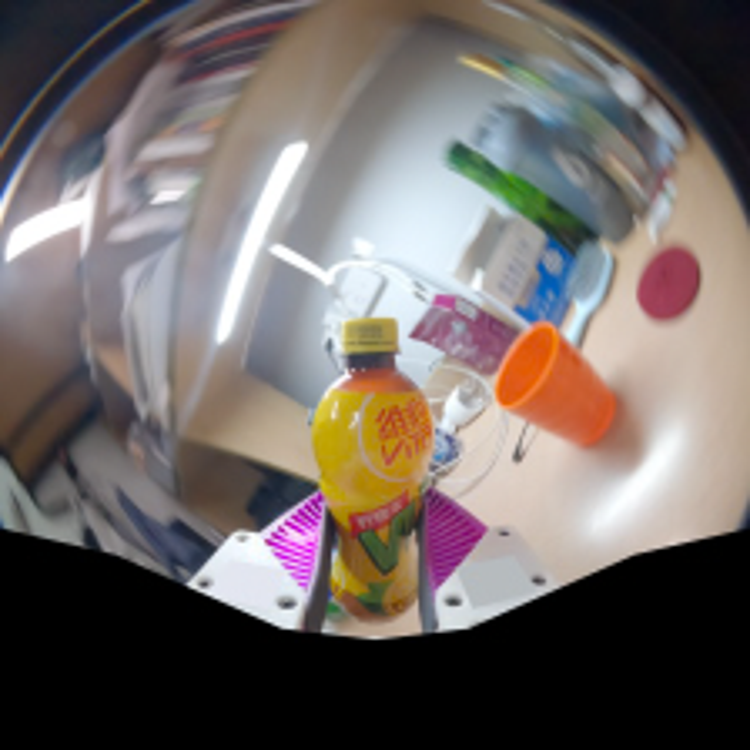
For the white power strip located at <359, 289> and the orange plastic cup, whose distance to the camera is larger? white power strip
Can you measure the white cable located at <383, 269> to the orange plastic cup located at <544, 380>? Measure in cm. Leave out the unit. 49.2
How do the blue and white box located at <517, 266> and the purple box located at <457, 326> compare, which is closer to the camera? blue and white box
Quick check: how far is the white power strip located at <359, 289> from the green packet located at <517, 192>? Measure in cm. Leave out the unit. 39.2
